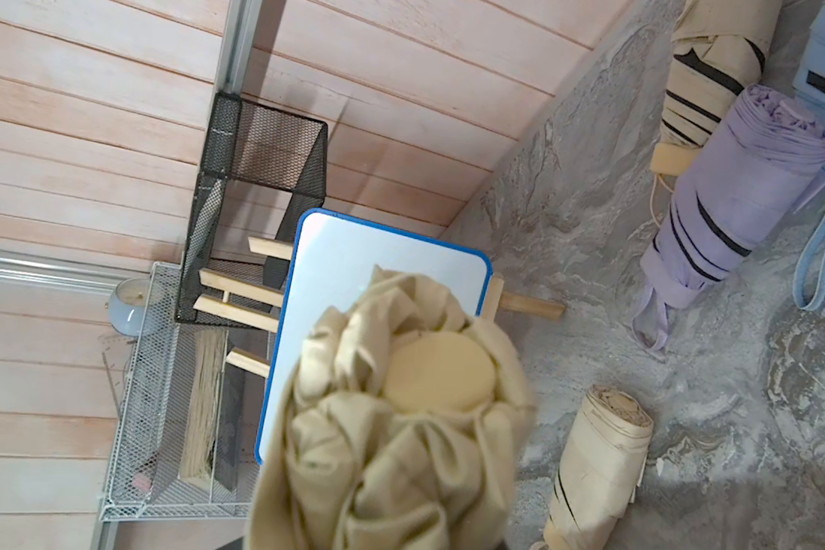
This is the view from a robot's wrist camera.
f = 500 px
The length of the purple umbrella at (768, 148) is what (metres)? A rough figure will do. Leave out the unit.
0.22

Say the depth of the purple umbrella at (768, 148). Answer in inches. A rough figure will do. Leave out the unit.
12

